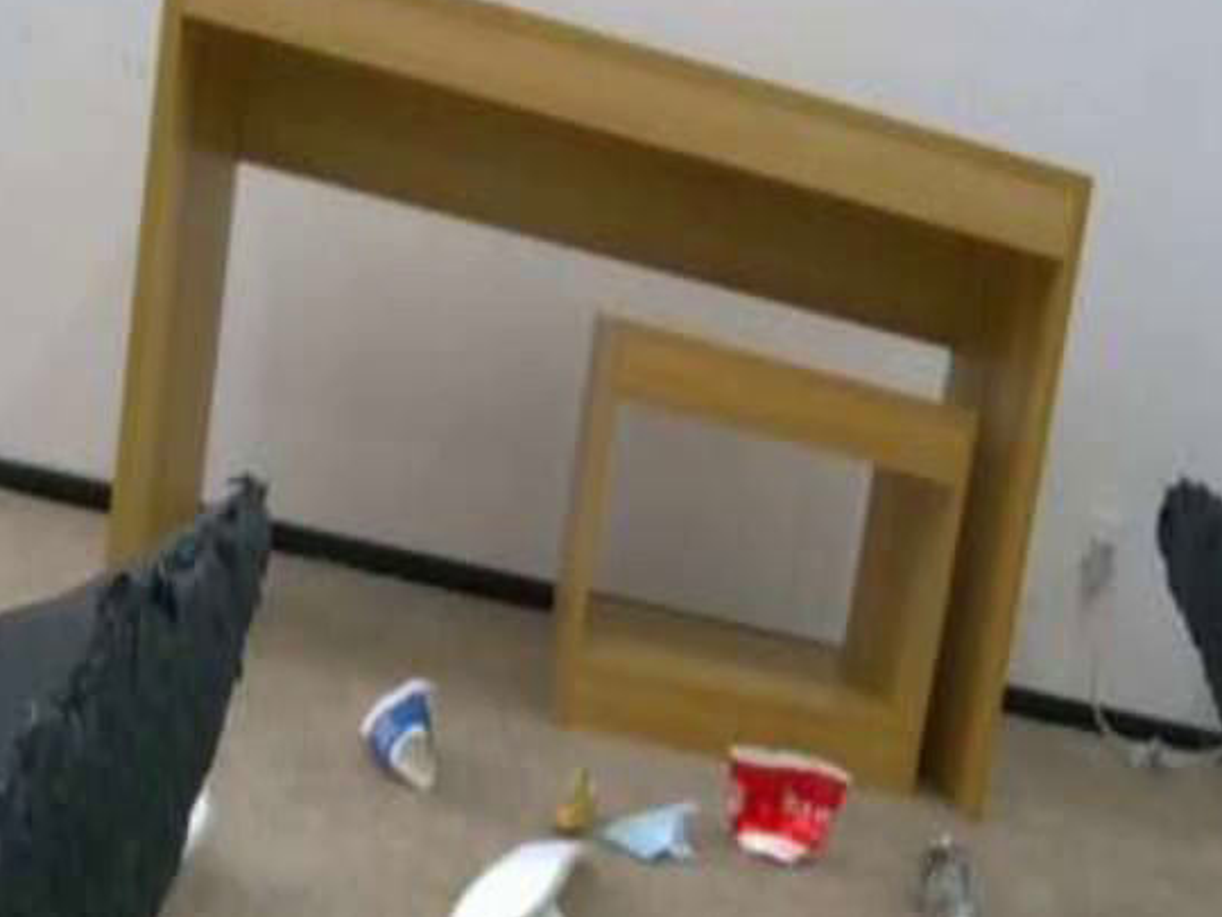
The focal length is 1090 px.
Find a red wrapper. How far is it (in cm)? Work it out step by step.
Location: (790, 795)
Edge pixels: (734, 800), (837, 815)
Span in the image = sqrt((837 - 734)^2 + (815 - 800)^2) = 104 px
Physical span: about 13.3 cm
Distance from the camera = focal length * physical span / span in the image = 1090 * 13.3 / 104 = 139.4 cm
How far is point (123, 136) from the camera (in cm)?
203.8
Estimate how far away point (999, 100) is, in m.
2.183
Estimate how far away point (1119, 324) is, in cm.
226.0
